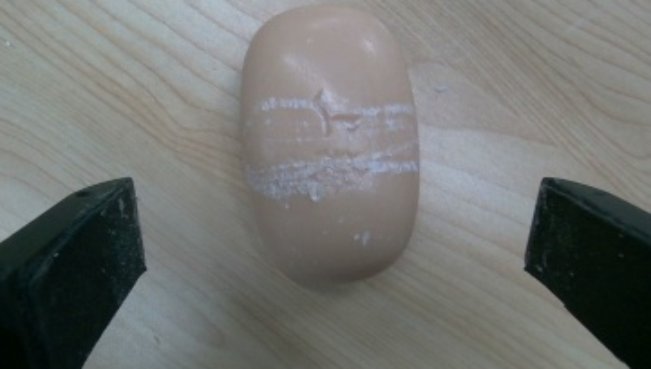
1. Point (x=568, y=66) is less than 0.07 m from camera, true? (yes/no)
No.
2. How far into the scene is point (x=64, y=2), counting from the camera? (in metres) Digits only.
0.135
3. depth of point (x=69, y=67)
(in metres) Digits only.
0.136
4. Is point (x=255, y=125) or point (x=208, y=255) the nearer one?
point (x=255, y=125)
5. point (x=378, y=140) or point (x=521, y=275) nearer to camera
point (x=378, y=140)
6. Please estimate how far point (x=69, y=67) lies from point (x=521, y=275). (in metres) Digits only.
0.186
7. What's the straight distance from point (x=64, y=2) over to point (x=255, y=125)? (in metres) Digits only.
0.087
